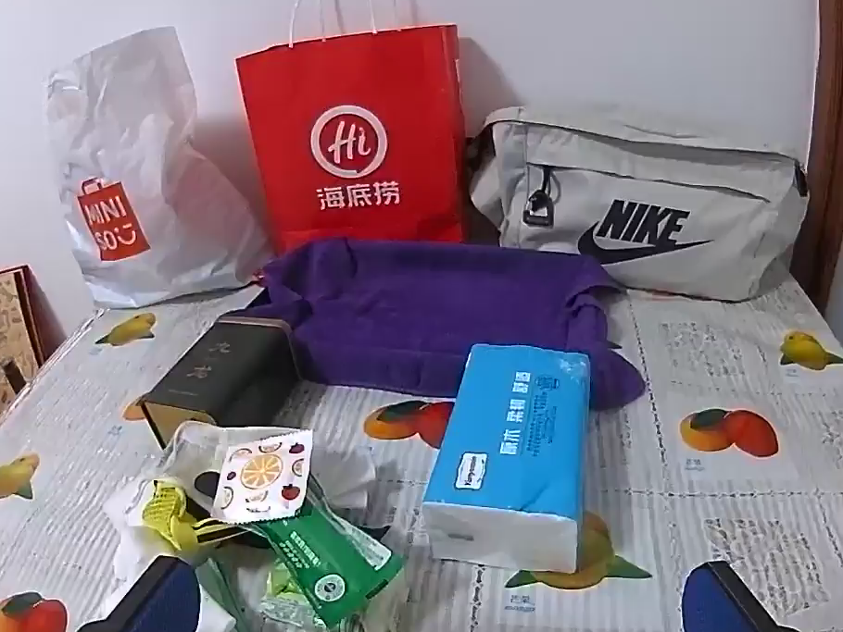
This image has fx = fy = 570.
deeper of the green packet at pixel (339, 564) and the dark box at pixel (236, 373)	The dark box
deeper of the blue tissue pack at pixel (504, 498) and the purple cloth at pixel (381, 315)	The purple cloth
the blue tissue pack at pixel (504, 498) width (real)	8.5 centimeters
